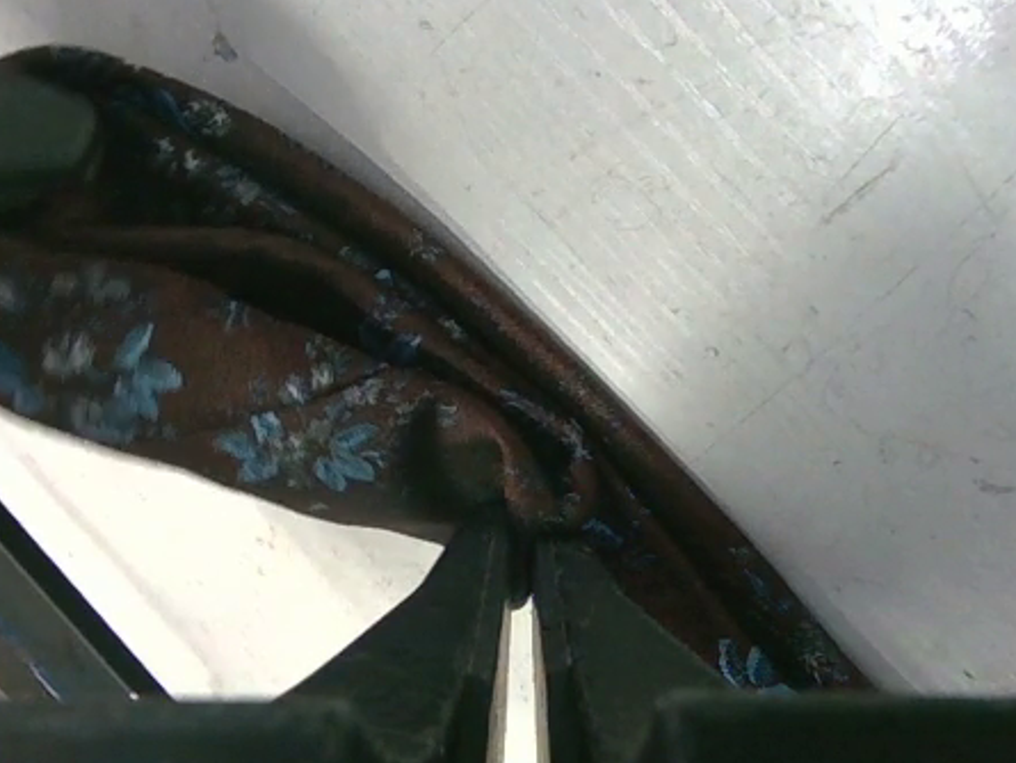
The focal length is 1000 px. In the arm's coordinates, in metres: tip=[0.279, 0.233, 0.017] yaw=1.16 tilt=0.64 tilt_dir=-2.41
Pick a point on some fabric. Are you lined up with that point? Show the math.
Fabric: at (211, 314)
Where the gripper would land if lowered vertically: (548, 505)
Error right in the image ~ -0.029 m
Error up in the image ~ 0.040 m
Image right, in the arm's axes = (cos(yaw), sin(yaw)) = (cos(1.16), sin(1.16)) = (0.399, 0.917)
Image up, in the arm's axes = (-sin(yaw), cos(yaw)) = (-0.917, 0.399)
Move = error right * image right + error up * image up = -0.029 * (0.399, 0.917) + 0.040 * (-0.917, 0.399) = (-0.048, -0.011) m
New position = tip + move = (0.279, 0.233) + (-0.048, -0.011) = (0.231, 0.222) m
Distance to move = sqrt((-0.048)**2 + (-0.011)**2) = 0.049 m
Lined up (within 0.02 m)? 0.049 >= 0.02, so no
